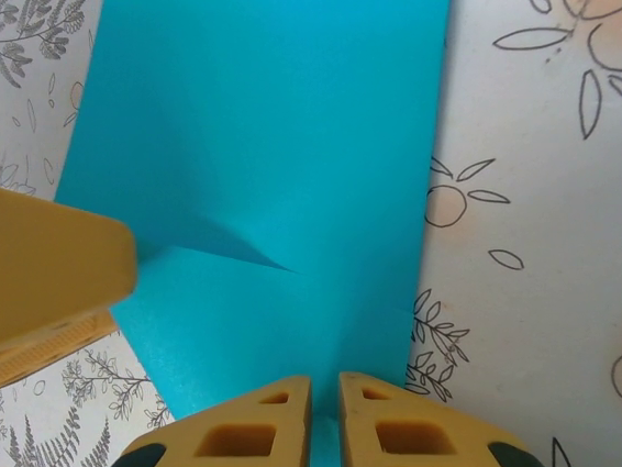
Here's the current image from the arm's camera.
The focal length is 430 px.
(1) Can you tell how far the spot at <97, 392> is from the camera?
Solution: It's 15.7 cm away.
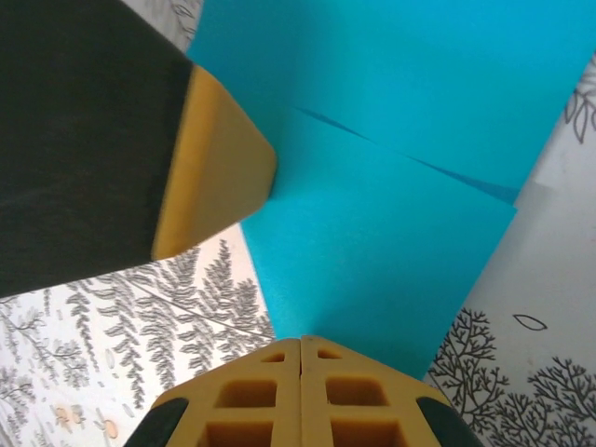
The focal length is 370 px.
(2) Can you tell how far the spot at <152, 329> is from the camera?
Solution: It's 13.6 cm away.
